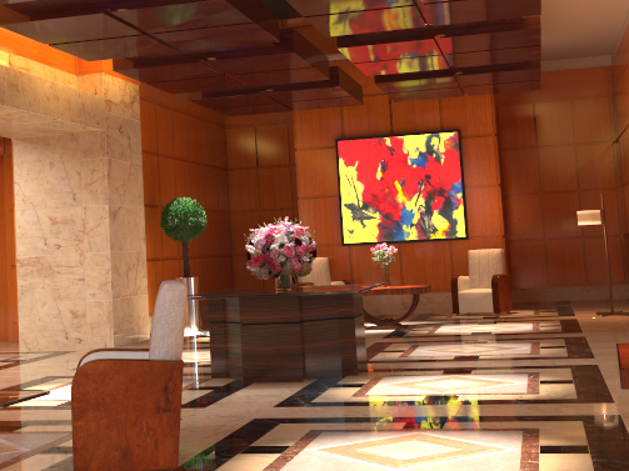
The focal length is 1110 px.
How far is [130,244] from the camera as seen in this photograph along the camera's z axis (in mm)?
14610

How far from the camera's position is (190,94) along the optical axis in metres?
15.5

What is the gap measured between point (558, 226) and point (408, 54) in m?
7.71

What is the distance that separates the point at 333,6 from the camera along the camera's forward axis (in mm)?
9987

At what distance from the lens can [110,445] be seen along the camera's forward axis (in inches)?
219

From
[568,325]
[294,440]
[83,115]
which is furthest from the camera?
[568,325]

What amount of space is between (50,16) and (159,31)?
1233 millimetres

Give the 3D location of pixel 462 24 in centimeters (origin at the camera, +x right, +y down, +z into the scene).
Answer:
(156, -223, 1171)

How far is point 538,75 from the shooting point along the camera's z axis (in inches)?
597

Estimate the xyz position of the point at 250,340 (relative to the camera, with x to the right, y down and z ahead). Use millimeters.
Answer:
(-546, 886, 9505)

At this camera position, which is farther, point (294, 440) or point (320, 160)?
point (320, 160)

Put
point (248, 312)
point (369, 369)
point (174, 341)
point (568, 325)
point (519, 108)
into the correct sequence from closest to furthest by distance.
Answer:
1. point (174, 341)
2. point (248, 312)
3. point (369, 369)
4. point (568, 325)
5. point (519, 108)

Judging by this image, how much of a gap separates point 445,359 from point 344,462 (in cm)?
506

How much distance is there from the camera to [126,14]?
9.71 metres

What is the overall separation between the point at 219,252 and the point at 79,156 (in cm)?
620

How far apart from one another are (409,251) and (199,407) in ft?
33.2

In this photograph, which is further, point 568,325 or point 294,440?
point 568,325

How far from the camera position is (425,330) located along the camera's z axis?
47.3ft

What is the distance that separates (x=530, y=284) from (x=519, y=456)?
555 inches

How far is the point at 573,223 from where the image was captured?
769 inches

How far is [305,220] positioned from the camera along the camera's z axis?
18.2 meters

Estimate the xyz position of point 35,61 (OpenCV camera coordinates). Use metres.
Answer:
(-3.29, -2.04, 12.77)
